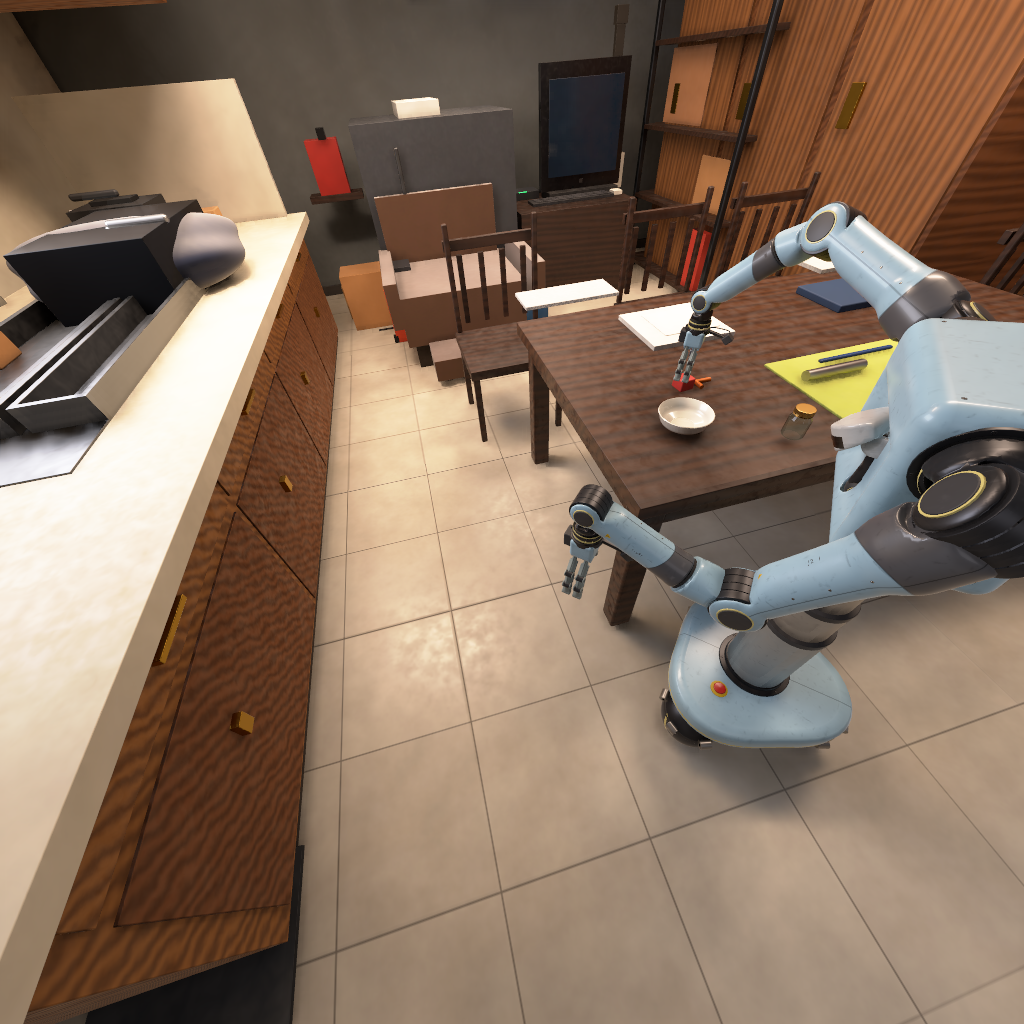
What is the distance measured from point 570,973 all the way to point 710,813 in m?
0.553

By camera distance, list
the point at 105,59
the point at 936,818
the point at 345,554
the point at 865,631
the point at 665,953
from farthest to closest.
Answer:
the point at 105,59 > the point at 345,554 > the point at 865,631 > the point at 936,818 > the point at 665,953

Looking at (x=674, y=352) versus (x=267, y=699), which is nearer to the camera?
(x=267, y=699)

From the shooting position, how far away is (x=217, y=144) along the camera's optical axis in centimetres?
259.9

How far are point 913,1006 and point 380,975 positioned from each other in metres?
1.285

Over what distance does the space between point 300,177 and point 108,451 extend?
4.000 meters

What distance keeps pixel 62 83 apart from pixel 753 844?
6098 mm

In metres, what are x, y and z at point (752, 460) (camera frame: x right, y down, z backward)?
(0.666, -0.143, -1.103)

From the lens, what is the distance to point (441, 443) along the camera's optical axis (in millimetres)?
2485

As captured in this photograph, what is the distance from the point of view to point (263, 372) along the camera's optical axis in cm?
170.2

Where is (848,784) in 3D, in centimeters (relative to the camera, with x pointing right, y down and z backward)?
(103.5, 83.8, -122.4)

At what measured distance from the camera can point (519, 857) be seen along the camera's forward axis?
1.156m

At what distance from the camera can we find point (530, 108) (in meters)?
3.730

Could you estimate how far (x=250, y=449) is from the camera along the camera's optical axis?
1.443 metres

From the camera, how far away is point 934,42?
6.009 feet

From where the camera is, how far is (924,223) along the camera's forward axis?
6.602ft

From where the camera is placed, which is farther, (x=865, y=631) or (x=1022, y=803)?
(x=865, y=631)

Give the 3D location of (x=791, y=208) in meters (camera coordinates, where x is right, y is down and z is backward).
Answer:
(1.728, -1.877, -2.461)

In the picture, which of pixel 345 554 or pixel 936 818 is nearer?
pixel 936 818

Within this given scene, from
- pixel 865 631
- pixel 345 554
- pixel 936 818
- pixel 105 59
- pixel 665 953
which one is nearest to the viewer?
pixel 665 953

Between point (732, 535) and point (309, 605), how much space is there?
1901 millimetres

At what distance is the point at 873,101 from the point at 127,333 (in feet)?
12.354

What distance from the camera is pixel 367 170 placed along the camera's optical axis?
286.3cm
